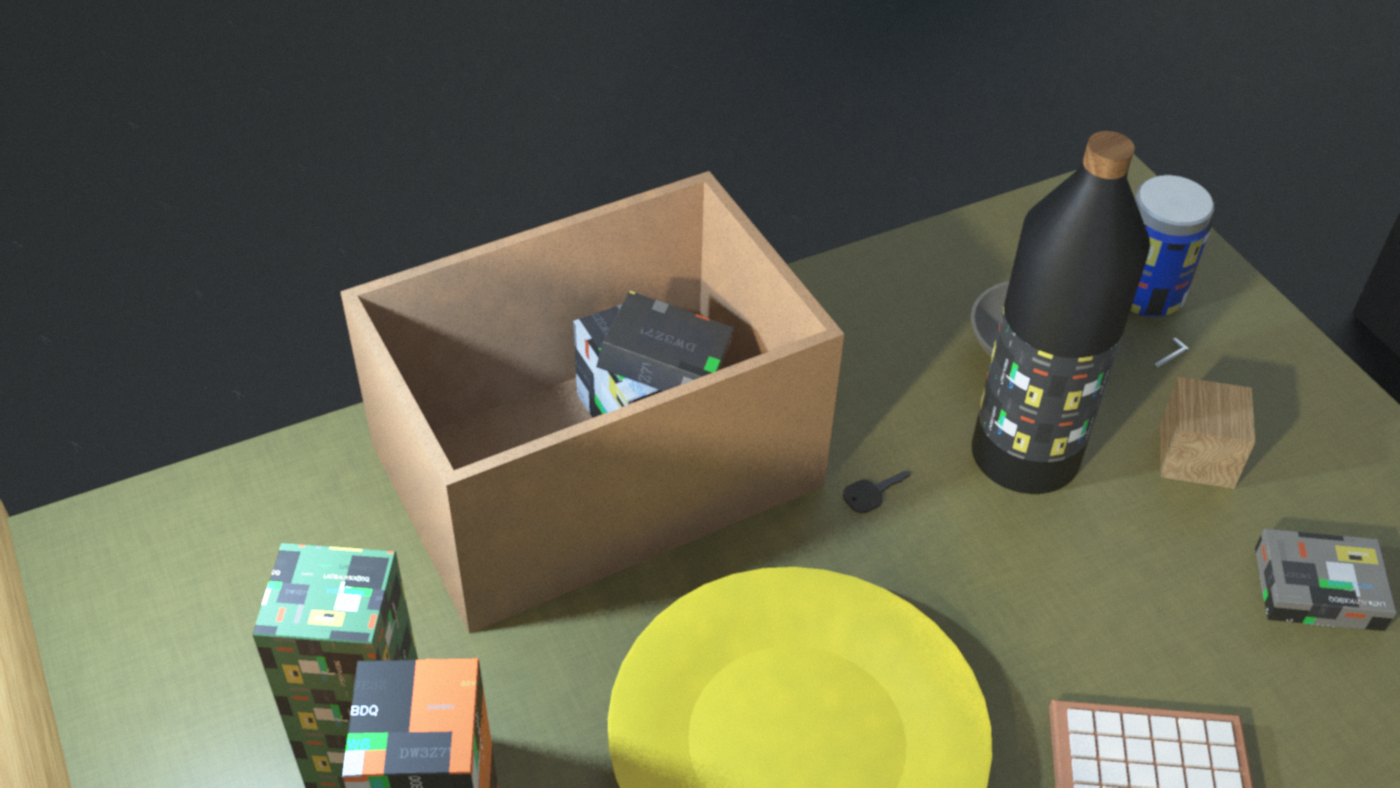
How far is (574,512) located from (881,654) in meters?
0.241

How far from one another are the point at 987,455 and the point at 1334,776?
0.336 meters

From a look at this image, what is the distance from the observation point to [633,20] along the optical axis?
2808 mm

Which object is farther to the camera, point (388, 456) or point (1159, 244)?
point (1159, 244)

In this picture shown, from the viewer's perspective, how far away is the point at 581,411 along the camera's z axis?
4.104 feet

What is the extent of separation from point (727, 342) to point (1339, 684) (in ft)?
1.657

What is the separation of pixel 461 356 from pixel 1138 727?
0.567 metres

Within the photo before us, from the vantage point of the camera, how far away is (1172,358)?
1.309 metres

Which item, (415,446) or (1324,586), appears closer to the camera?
(415,446)

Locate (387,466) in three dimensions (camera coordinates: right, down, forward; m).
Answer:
(-0.242, 0.056, 1.190)

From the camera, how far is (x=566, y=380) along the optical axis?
1.272 metres

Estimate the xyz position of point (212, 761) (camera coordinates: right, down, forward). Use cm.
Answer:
(-32.9, 24.8, 103.5)

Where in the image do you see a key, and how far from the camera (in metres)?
(869, 493), 1.199 metres

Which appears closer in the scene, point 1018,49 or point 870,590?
point 870,590

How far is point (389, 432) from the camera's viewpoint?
112.1 cm

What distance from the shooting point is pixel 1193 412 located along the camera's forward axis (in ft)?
3.912

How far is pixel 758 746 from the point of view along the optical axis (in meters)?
1.048

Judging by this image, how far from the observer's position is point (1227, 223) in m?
2.465
